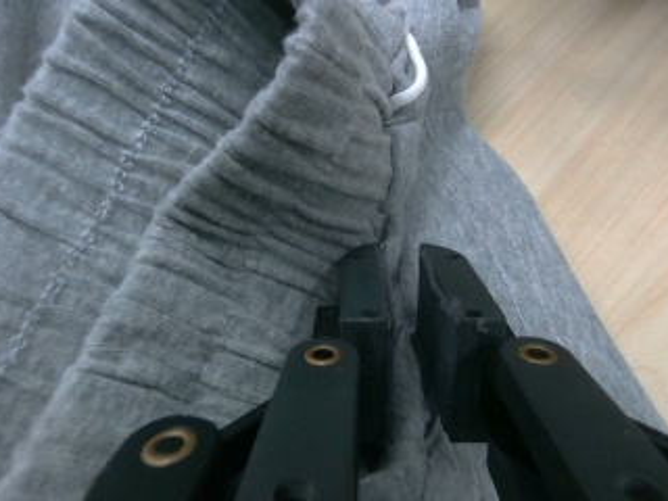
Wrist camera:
> Can you tell me whether the point at (539, 28) or the point at (291, 299) is closer to the camera?
the point at (291, 299)
> What's the distance to the point at (445, 201) from the camera position?
0.112 m
> How far into the scene is the point at (499, 213), counting from the camera?
0.110 m
> The point at (591, 299) is how far from the camera?
0.105 m
> Give me the depth of the point at (299, 222).
0.098 m
